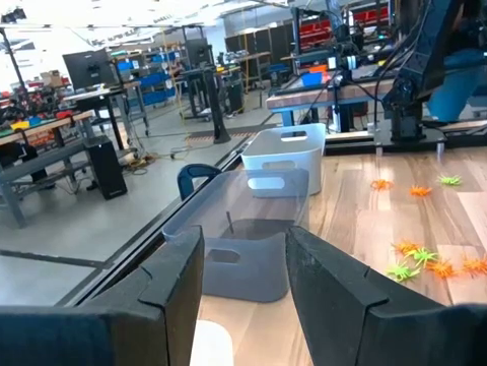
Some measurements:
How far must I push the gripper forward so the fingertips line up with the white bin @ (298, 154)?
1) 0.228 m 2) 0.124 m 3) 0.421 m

3

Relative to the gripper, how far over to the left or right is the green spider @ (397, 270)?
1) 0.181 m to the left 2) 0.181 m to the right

2

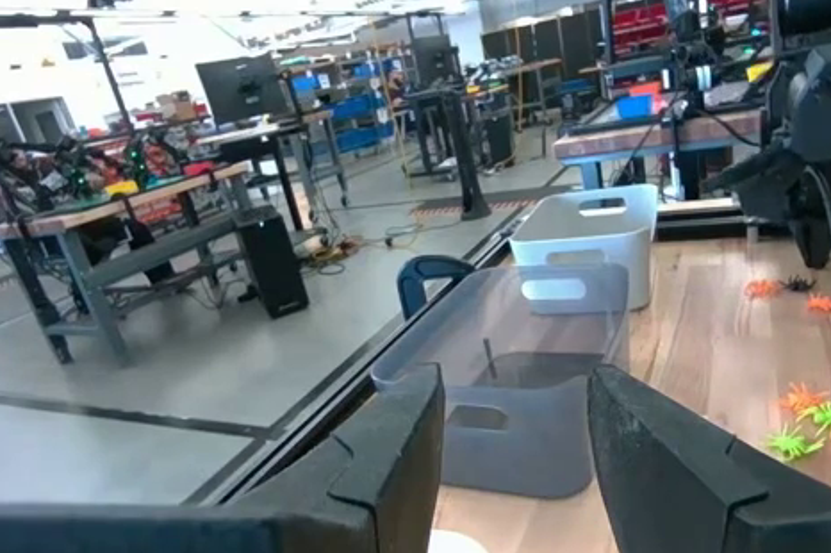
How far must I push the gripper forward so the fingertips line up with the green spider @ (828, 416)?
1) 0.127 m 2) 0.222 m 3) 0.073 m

2

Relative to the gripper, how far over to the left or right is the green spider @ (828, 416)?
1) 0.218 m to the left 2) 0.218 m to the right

2

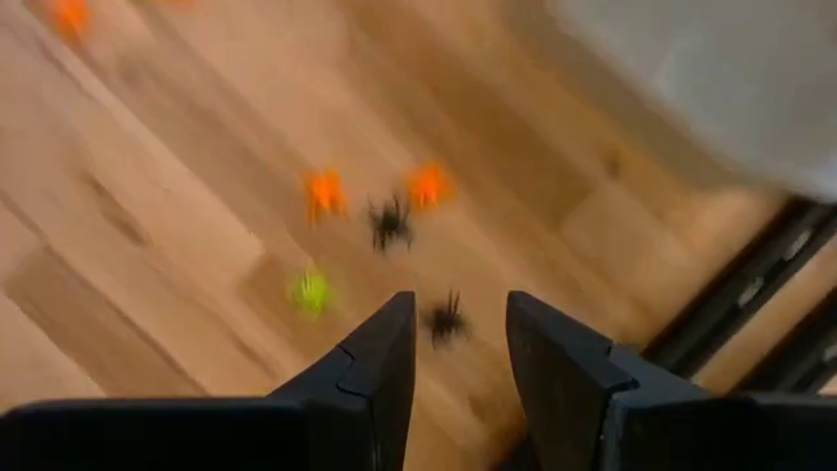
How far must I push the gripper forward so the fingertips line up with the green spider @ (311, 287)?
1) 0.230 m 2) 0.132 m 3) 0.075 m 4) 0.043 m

2

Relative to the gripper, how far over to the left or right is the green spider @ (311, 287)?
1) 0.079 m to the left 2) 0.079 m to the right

1

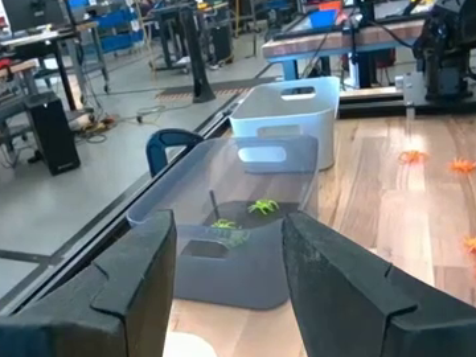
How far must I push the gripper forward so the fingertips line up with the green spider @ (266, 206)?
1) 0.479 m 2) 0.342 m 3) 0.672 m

2

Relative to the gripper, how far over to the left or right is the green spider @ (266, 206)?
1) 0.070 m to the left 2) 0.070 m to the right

2

